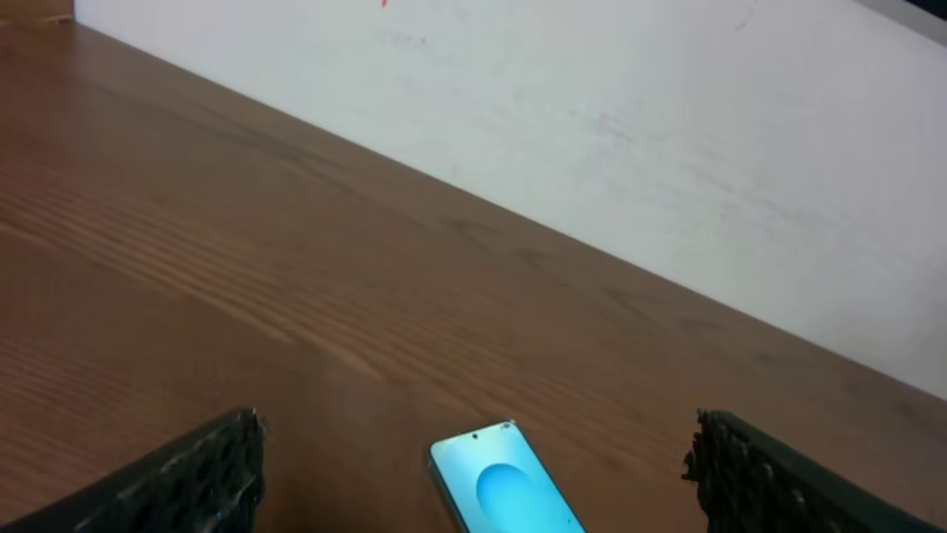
With respect to the fingers, the phone located at (x=505, y=498) is located on the right.
To be level with the phone located at (x=505, y=498), the gripper must still advance five inches.
In the eye-in-hand camera, the up/down gap between the gripper's aim and the phone located at (x=505, y=498) is six inches down.
